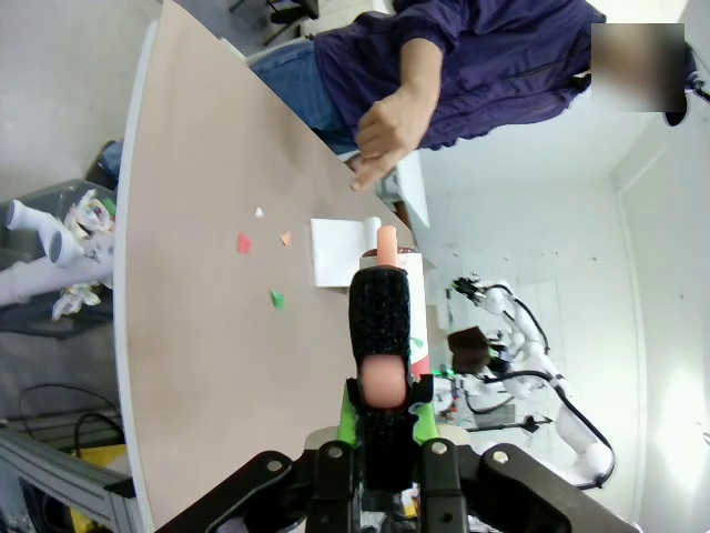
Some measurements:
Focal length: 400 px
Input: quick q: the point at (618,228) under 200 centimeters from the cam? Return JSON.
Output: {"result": false}
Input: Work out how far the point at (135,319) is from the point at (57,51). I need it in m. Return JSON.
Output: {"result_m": 1.257}
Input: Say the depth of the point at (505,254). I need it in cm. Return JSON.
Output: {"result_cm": 368.6}
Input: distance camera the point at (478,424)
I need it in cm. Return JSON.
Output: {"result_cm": 266.5}
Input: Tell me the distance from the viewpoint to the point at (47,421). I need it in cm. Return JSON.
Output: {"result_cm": 77.2}
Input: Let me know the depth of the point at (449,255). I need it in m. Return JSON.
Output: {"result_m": 3.873}
